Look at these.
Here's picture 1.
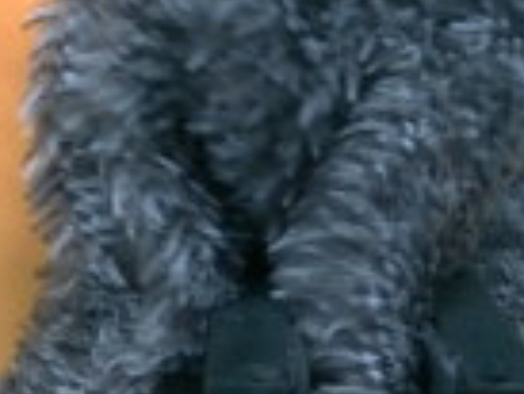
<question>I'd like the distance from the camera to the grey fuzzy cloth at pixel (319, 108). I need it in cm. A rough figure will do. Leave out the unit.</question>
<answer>9</answer>
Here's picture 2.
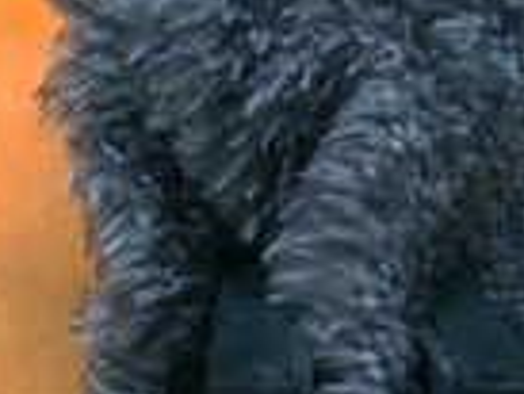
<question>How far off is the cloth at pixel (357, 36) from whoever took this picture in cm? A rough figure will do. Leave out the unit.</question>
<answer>9</answer>
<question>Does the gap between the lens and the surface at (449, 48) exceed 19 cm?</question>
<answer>no</answer>
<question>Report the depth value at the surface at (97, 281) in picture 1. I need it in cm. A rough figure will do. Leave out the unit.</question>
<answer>9</answer>
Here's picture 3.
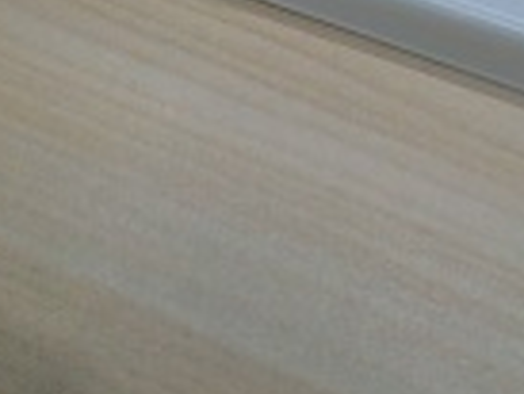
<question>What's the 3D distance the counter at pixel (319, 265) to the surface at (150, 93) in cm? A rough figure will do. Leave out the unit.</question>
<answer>4</answer>
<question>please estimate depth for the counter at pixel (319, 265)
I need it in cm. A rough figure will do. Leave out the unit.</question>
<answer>11</answer>
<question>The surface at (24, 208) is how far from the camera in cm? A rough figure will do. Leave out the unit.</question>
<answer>12</answer>
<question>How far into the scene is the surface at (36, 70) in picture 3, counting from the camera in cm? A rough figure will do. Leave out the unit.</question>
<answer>13</answer>
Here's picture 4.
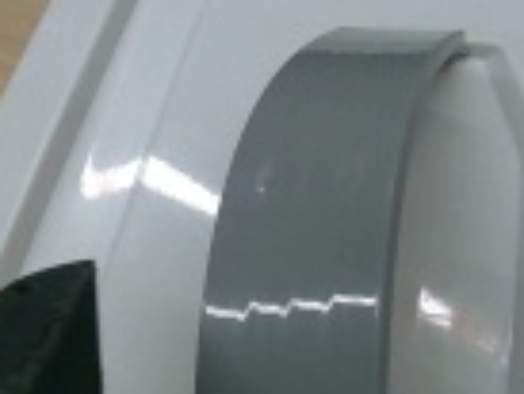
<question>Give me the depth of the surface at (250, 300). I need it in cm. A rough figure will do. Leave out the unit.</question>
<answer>11</answer>
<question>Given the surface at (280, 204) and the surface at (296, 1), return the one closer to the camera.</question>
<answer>surface at (280, 204)</answer>
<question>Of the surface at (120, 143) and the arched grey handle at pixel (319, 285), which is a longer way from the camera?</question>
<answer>surface at (120, 143)</answer>
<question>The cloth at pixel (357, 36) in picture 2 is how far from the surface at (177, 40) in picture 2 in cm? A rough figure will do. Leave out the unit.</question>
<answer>2</answer>
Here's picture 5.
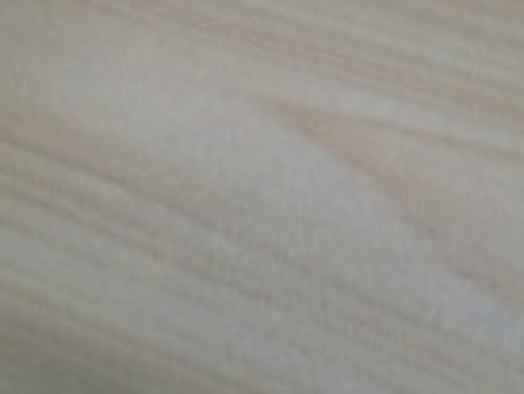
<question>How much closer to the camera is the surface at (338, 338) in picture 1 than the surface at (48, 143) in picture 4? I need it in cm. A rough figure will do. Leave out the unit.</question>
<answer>10</answer>
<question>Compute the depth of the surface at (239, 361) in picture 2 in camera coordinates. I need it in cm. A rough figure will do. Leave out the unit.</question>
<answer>7</answer>
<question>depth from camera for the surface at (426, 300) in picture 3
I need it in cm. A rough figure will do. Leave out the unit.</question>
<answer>11</answer>
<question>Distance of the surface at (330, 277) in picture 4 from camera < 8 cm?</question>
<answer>no</answer>
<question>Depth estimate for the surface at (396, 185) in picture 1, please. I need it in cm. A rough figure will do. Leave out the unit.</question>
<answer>8</answer>
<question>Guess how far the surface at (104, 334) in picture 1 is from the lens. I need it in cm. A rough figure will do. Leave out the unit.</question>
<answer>9</answer>
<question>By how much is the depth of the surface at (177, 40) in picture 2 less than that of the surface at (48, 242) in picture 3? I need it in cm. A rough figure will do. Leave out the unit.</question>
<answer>3</answer>
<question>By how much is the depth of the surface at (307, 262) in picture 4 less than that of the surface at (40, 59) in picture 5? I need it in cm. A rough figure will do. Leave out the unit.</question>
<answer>3</answer>
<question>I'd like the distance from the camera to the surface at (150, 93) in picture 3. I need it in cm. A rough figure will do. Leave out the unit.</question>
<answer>13</answer>
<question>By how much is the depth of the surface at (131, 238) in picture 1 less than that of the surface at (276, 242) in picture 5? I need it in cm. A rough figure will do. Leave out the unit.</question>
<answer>3</answer>
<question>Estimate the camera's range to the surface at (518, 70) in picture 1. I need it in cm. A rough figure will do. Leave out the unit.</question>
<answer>9</answer>
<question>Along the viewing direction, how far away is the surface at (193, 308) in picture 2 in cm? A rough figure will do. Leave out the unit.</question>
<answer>9</answer>
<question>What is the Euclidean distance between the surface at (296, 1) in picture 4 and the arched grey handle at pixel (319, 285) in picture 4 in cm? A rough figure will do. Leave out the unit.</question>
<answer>11</answer>
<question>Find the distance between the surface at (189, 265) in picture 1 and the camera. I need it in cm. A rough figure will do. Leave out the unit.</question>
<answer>9</answer>
